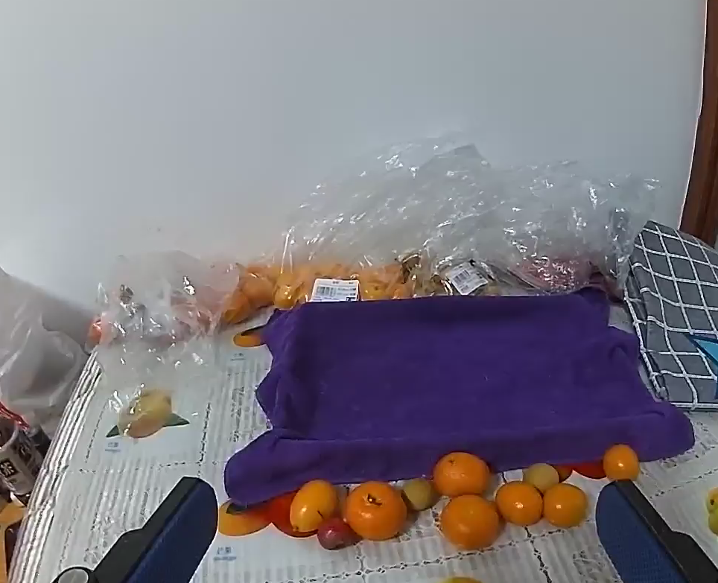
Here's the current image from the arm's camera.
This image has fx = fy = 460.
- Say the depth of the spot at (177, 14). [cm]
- Somewhere near 48.3 centimetres.
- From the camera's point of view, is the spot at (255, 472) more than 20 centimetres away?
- Yes
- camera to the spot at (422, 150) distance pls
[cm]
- Maybe 60.0 centimetres.
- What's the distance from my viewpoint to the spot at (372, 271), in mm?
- Depth: 568 millimetres.
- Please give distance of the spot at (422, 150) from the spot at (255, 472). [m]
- 0.459 metres
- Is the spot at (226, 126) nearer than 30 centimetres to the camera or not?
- No
